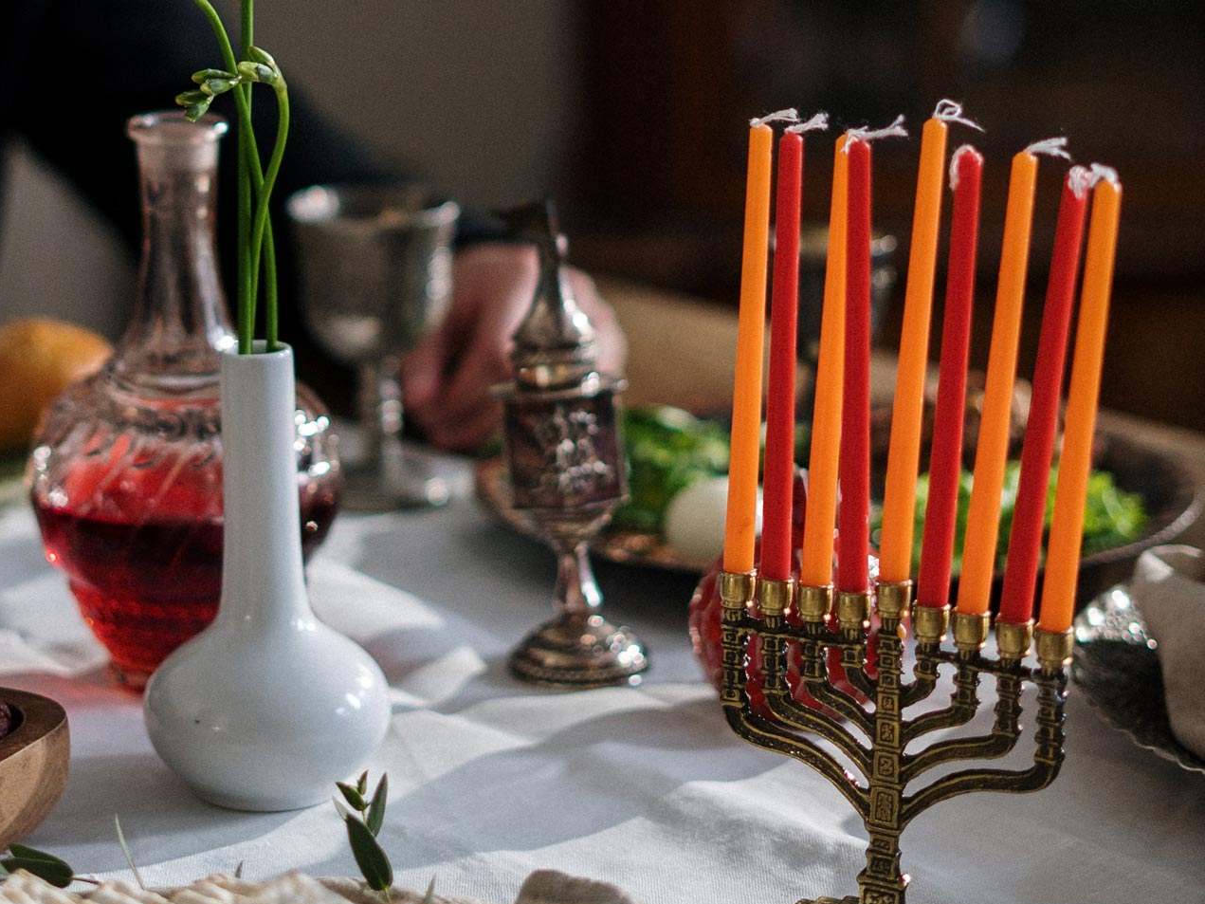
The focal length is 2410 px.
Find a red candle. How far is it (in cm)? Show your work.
Pixel: (951, 379)
Edges: (934, 604), (972, 147)
Apparent size = √((972 - 934)² + (604 - 147)²) = 459 px
Physical size ≈ 13.8 cm
Distance = focal length × physical size / apparent size = 2410 × 13.8 / 459 = 72.5 cm
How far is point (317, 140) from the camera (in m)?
1.608
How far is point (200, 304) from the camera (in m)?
0.984
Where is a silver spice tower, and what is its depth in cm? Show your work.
Pixel: (564, 468)
Edges: (543, 202), (584, 687)
Apparent size = √((584 - 543)² + (687 - 202)²) = 487 px
Physical size ≈ 19.7 cm
Distance = focal length × physical size / apparent size = 2410 × 19.7 / 487 = 97.5 cm
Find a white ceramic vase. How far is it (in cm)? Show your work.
Pixel: (264, 634)
Edges: (257, 354), (270, 807)
Apparent size = √((270 - 257)² + (807 - 354)²) = 453 px
Physical size ≈ 16.1 cm
Distance = focal length × physical size / apparent size = 2410 × 16.1 / 453 = 85.7 cm
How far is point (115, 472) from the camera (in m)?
0.968
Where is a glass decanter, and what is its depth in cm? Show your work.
Pixel: (161, 429)
Edges: (136, 685), (187, 121)
Apparent size = √((187 - 136)² + (685 - 121)²) = 566 px
Physical size ≈ 22.8 cm
Distance = focal length × physical size / apparent size = 2410 × 22.8 / 566 = 97.1 cm
